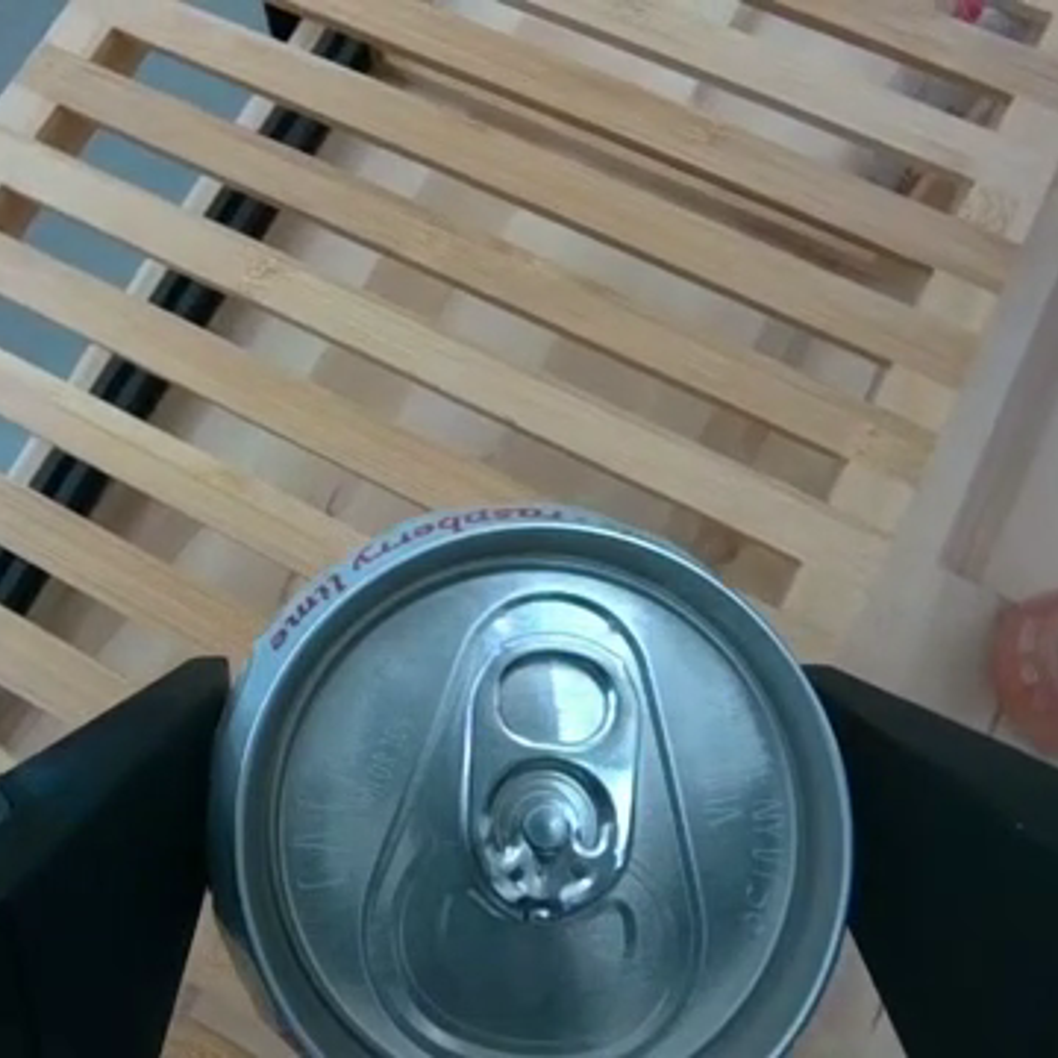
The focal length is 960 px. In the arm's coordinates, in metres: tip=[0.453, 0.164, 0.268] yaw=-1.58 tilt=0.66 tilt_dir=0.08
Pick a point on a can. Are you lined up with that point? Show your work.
Can: at (539, 780)
Spot straight below the gripper: (513, 703)
Offset right in the picture ≈ 0.001 m
Offset up in the picture ≈ -0.010 m
Picture right, in the arm's axes = (cos(yaw), sin(yaw)) = (cos(-1.58), sin(-1.58)) = (-0.009, -1.000)
Picture up, in the arm's axes = (-sin(yaw), cos(yaw)) = (1.000, -0.009)
Move = offset right · picture right + offset up · picture up = 0.001 · (-0.009, -1.000) + (-0.010) · (1.000, -0.009) = (-0.010, -0.001) m
Goal = tip + move = (0.453, 0.164) + (-0.010, -0.001) = (0.443, 0.163) m
Distance to move = √((-0.010)² + (-0.001)²) = 0.010 m
Lined up (within 0.02 m)? 0.010 < 0.02, so yes
